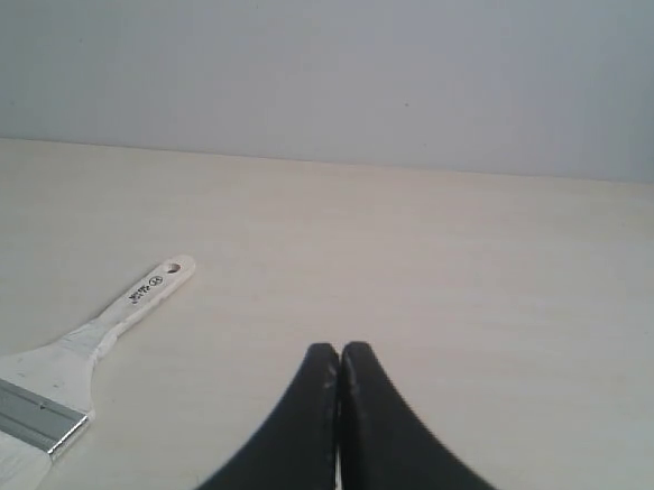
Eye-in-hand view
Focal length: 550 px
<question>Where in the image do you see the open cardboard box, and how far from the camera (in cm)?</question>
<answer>I don't see the open cardboard box anywhere in the frame.</answer>
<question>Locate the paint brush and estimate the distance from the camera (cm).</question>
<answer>column 80, row 351, 38.5 cm</answer>
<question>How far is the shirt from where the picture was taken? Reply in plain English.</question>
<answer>No shirt in view, so I can't say.</answer>
